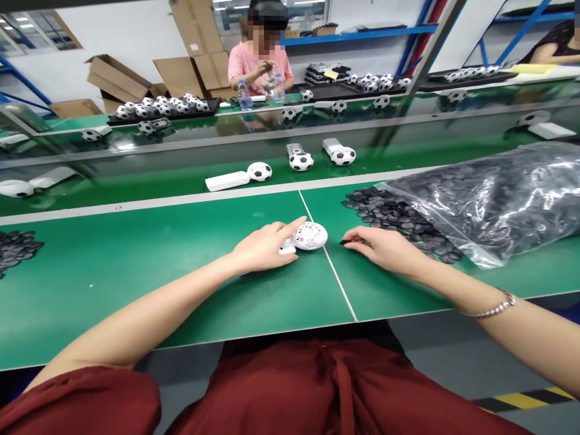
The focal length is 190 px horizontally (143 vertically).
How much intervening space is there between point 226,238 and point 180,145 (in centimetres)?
177.9

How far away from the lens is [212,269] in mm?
235

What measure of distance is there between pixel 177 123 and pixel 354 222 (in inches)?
42.78

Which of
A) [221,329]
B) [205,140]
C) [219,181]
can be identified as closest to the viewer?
[221,329]

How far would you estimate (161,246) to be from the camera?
0.359 m

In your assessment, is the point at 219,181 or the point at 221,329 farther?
the point at 219,181

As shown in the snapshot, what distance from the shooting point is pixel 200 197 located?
46.2cm

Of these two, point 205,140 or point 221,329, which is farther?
point 205,140

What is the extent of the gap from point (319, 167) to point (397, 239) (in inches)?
15.79

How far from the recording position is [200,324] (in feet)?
0.855

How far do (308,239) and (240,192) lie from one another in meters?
0.257

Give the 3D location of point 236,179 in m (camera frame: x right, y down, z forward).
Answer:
(-0.141, -0.134, 0.476)

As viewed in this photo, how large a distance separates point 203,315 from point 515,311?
14.45 inches

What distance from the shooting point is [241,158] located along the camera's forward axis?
1955mm

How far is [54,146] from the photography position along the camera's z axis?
87.3cm

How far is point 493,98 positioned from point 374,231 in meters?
2.776

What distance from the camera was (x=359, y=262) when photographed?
33.9 cm

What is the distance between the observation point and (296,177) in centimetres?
56.1

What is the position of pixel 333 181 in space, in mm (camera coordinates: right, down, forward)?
(107, -123, 484)

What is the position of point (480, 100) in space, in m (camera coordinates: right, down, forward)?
(1.854, -1.529, 1.971)

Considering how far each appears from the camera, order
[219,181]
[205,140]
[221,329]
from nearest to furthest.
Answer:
[221,329] < [219,181] < [205,140]

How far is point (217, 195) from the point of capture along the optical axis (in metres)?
0.466
